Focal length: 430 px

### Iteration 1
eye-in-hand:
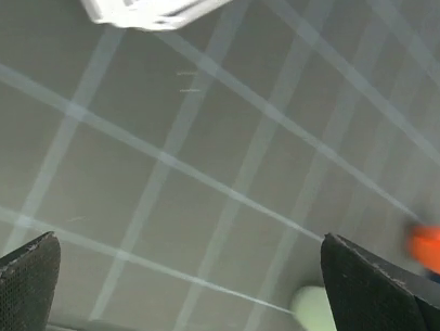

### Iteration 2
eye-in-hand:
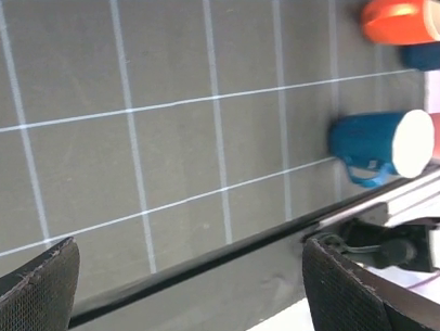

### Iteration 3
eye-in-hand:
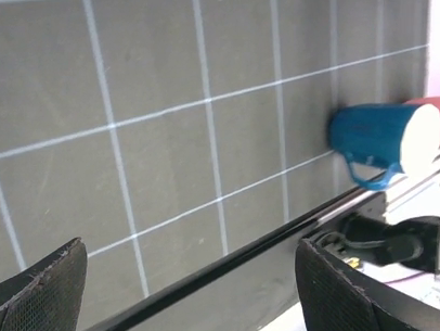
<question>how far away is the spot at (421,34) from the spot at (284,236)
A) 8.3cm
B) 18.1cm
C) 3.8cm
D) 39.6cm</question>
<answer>D</answer>
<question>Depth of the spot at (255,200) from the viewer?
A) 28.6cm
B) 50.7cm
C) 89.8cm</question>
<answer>B</answer>
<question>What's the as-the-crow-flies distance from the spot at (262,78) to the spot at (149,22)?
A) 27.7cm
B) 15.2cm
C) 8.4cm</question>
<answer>B</answer>
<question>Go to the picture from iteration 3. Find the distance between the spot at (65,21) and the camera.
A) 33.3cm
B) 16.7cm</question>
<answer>A</answer>
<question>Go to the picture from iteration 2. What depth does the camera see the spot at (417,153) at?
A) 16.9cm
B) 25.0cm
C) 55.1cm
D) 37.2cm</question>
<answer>C</answer>
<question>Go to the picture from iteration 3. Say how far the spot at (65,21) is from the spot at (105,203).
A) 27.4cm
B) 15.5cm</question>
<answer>B</answer>
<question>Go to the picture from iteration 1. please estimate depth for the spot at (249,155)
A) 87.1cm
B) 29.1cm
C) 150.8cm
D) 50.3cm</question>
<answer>D</answer>
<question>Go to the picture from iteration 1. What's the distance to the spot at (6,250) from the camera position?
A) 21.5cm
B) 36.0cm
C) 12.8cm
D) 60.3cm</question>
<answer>B</answer>
